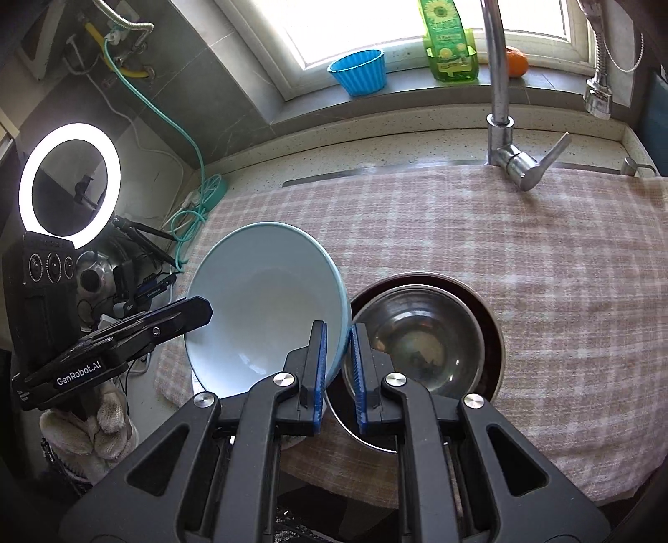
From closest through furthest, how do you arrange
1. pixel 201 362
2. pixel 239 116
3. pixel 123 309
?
pixel 201 362 < pixel 123 309 < pixel 239 116

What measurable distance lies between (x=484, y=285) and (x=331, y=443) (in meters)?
0.236

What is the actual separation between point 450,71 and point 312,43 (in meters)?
0.322

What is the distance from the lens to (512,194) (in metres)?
0.268

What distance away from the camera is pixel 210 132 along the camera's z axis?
0.548 metres

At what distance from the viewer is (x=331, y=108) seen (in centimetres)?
44.6

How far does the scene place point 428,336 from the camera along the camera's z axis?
20.2 centimetres

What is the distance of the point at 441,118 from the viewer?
388mm

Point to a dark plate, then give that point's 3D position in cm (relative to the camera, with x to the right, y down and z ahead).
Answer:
(489, 318), at (11.5, 4.0, 16.5)

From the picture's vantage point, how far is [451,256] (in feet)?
0.885

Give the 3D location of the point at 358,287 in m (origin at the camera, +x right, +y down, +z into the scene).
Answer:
(0.028, 0.027, 0.300)

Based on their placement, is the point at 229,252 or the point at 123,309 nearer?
the point at 229,252

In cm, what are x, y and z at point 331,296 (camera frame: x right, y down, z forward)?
(-0.2, 1.7, 13.6)

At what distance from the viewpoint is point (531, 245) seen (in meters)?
0.233

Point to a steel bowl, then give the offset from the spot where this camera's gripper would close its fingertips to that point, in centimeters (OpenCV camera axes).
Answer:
(422, 338), offset (7.3, 2.7, 7.4)

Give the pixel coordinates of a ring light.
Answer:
[69, 184]

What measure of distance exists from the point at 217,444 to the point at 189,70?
2.068ft

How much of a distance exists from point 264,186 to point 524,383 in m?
0.583

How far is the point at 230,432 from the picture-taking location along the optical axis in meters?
0.063

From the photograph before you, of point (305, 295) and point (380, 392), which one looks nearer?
point (380, 392)
